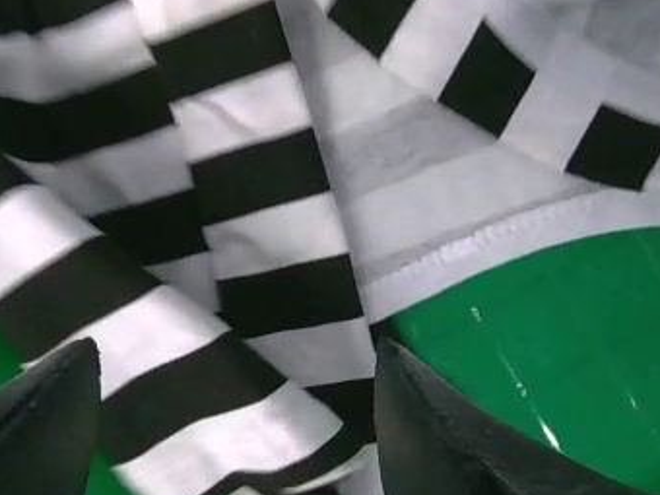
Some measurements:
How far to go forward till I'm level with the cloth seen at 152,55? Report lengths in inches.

About 3.9 inches, forward only.

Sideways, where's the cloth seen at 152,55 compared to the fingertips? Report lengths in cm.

2.5 centimeters left.

